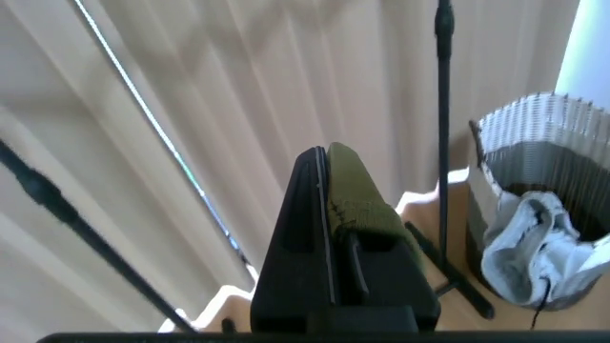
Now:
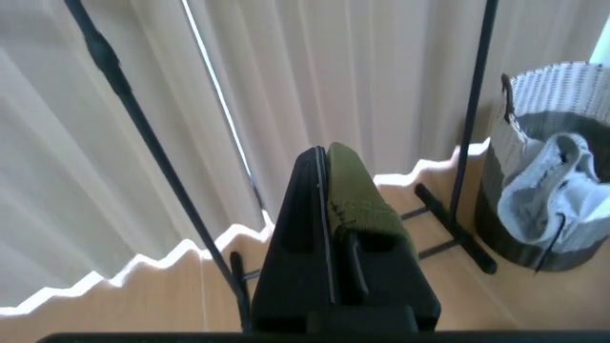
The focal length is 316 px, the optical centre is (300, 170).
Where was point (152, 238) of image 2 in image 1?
[136, 316]
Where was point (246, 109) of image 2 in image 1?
[216, 180]
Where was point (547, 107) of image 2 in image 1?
[522, 137]
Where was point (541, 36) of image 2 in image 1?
[507, 65]
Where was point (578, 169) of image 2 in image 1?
[555, 226]
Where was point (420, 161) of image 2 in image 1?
[405, 194]
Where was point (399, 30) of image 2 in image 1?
[362, 82]
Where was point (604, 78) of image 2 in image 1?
[572, 109]
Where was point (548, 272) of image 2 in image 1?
[549, 311]
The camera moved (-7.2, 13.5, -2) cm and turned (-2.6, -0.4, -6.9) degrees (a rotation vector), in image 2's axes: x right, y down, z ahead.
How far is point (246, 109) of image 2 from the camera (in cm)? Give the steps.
Same point in image 1: (216, 180)
Lens distortion: small
Corrected for the turn = (216, 180) rotated by (2.6, 0.4, 6.9) degrees = (219, 156)
Disparity in y = 156 - 109 = 47 px
Pixels from centre = 156 - 170 = -14 px
Depth = (focal length * move down - pixels from centre * move ahead) / disparity = (316 * 13.5 - (-14) * (-2)) / 47 = (4266 - 28) / 47 = 4238 / 47 = 90.2 cm
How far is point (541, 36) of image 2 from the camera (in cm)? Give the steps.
Same point in image 1: (507, 65)
Lens distortion: small
Corrected for the turn = (507, 65) rotated by (2.6, 0.4, 6.9) degrees = (525, 75)
Disparity in y = 75 - 36 = 39 px
Pixels from centre = 75 - 170 = -95 px
Depth = (focal length * move down - pixels from centre * move ahead) / disparity = (316 * 13.5 - (-95) * (-2)) / 39 = (4266 - 190) / 39 = 4076 / 39 = 104.5 cm
